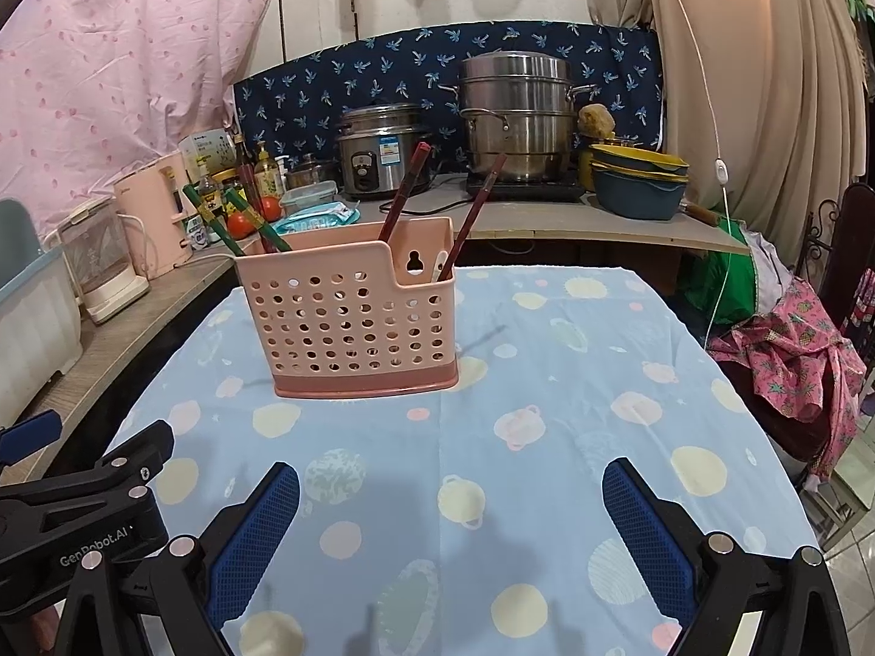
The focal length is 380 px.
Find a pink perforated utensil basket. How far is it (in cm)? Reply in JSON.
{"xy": [350, 316], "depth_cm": 30.1}
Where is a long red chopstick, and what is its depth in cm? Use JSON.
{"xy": [424, 148], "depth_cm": 23.8}
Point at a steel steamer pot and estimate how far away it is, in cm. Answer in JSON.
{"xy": [518, 110], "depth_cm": 68.5}
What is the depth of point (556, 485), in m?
0.25
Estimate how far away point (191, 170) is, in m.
0.86
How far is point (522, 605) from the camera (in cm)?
18.7
